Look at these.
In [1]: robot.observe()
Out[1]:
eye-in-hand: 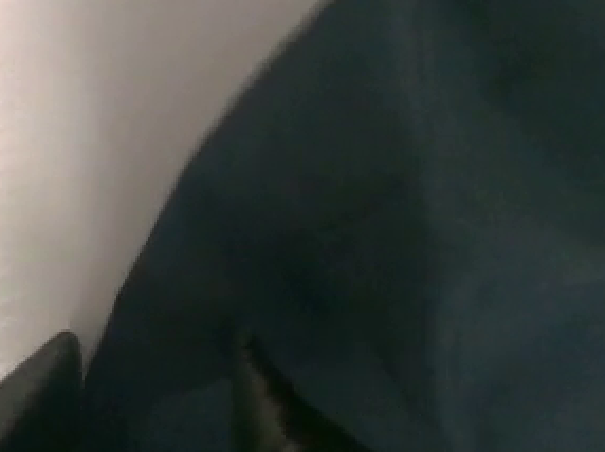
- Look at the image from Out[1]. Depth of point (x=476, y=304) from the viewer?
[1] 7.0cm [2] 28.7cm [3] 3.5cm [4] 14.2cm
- [4]
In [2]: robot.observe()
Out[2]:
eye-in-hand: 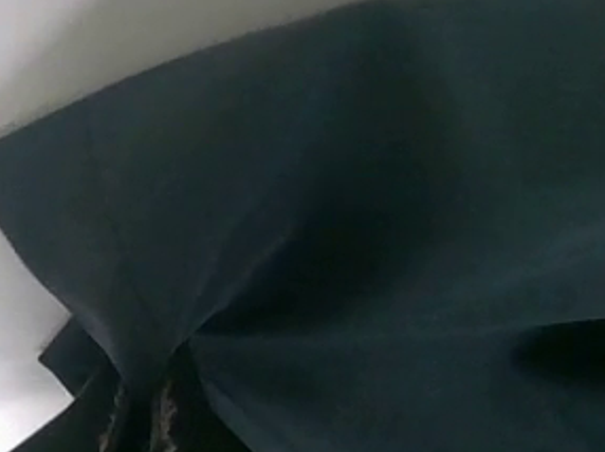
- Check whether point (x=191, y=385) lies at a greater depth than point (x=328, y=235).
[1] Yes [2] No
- [2]
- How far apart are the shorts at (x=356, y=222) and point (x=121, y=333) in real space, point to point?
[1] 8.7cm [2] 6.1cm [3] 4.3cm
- [3]
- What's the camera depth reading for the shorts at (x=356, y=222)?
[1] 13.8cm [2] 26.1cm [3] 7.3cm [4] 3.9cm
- [1]
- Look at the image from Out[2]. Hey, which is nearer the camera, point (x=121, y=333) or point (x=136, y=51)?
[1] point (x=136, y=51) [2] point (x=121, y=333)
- [1]
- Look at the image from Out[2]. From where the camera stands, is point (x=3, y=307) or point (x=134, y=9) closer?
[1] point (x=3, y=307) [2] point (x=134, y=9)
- [2]
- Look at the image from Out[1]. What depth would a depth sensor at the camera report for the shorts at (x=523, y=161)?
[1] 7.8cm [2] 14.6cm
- [2]
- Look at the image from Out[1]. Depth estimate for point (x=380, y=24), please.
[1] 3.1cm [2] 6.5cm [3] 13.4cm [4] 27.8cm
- [3]
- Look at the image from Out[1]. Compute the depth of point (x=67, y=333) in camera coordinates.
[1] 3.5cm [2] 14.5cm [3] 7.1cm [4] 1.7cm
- [2]
